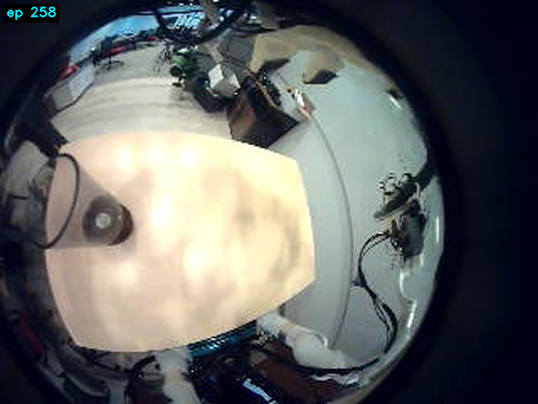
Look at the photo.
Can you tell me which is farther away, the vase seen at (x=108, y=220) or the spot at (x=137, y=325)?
the spot at (x=137, y=325)
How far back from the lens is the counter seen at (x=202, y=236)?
15.2 inches
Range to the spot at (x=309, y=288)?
39.8 inches
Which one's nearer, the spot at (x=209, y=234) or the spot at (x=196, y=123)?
the spot at (x=209, y=234)
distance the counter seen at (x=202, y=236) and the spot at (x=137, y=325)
14.0 inches
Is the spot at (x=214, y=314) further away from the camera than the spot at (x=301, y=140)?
nope
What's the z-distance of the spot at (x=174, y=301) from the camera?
12.8 inches
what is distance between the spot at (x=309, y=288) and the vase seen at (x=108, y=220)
60.8 inches
